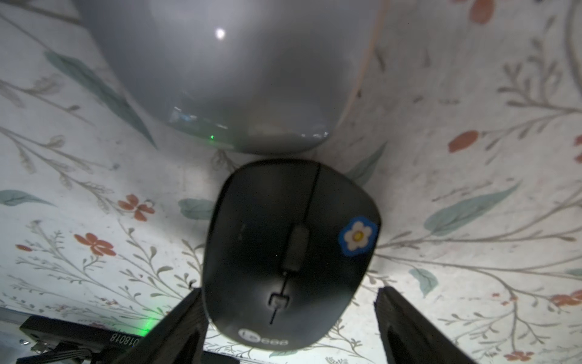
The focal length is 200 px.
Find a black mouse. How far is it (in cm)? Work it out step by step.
Position in the image: (273, 291)
Edge pixels: (208, 230), (362, 278)
Span in the image = √((362 − 208)² + (278 − 230)²) = 161 px
Physical span ≈ 5.7 cm
Distance = focal length × physical span / span in the image = 200 × 5.7 / 161 = 7.1 cm
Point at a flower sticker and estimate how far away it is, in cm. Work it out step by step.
Position in the image: (356, 238)
Edge pixels: (343, 253), (372, 222)
Span in the image = √((372 − 343)² + (253 − 222)²) = 42 px
Physical span ≈ 1.4 cm
Distance = focal length × physical span / span in the image = 200 × 1.4 / 42 = 6.7 cm
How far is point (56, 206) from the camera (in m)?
0.096
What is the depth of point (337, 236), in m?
0.067
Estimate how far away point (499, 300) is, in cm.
10.5
